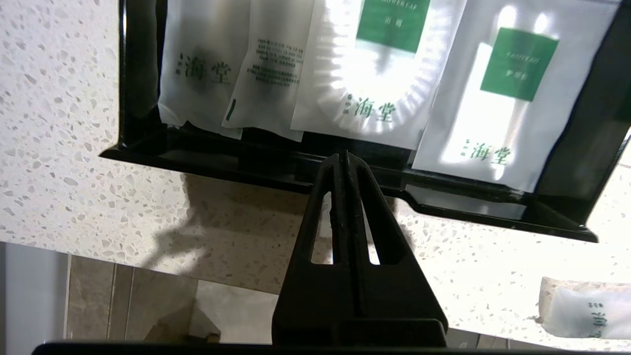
[request] How much distance separates the camera from the spot at (607, 109)?
[reply] 0.139 m
[request] For this image, determine the depth of the spot at (63, 216).
[reply] 0.174 m
[request] What's the depth of the spot at (257, 34) in this frame?
[reply] 0.131 m
